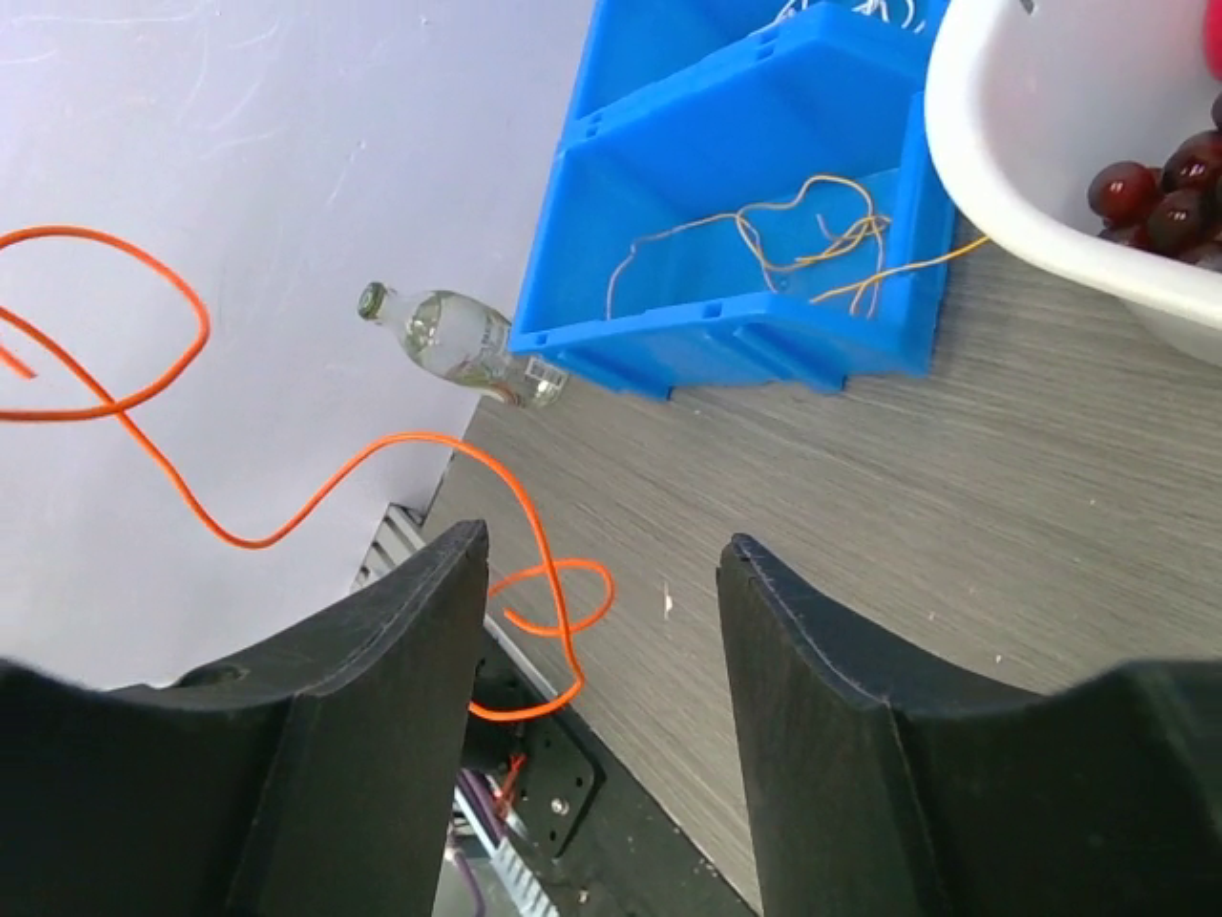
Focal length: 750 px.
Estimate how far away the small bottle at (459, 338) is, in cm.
57.1
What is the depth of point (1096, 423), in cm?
32.0
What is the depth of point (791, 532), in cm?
41.7
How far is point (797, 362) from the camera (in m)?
0.380
